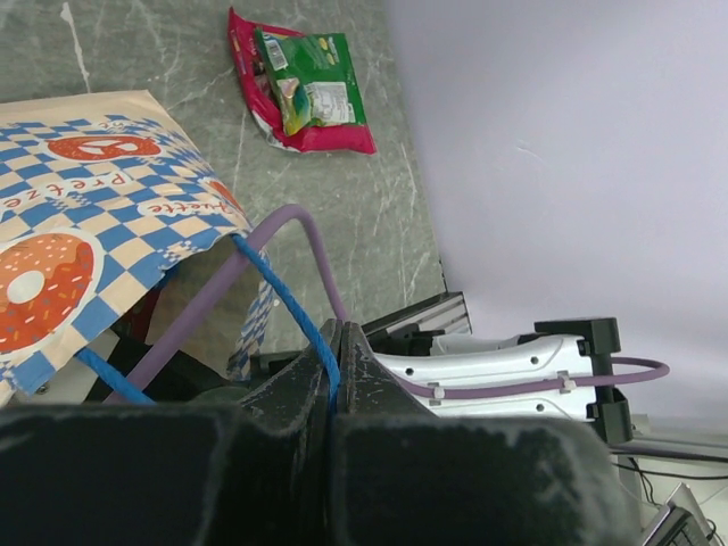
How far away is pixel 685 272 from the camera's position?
2.316 feet

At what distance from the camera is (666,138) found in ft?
2.236

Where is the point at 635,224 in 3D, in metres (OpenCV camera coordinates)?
(0.453, -0.086, 0.734)

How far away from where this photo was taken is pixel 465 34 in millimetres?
845

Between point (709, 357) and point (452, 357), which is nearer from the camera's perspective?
point (452, 357)

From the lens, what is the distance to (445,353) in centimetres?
56.1

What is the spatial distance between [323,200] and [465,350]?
0.319 metres

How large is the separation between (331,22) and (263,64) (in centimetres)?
26.3

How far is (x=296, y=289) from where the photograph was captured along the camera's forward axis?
2.054 ft

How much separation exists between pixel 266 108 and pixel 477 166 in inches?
18.21

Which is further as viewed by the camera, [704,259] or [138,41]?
[704,259]

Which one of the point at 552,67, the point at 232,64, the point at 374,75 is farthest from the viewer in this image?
the point at 374,75

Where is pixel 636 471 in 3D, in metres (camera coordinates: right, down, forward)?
(0.472, 0.337, 0.760)

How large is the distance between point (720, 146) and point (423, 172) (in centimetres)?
50.6

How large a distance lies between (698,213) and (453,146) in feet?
1.439

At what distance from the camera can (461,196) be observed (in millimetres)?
920

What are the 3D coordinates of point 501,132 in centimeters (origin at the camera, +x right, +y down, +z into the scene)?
(26.2, -27.2, 84.0)

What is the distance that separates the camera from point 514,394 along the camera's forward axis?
0.320m

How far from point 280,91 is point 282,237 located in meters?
0.191

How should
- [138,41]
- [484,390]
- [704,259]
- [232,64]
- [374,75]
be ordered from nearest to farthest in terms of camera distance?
1. [484,390]
2. [138,41]
3. [232,64]
4. [704,259]
5. [374,75]

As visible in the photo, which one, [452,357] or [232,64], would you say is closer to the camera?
[452,357]

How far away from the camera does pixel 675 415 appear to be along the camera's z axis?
0.760 m

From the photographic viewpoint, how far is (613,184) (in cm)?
74.1
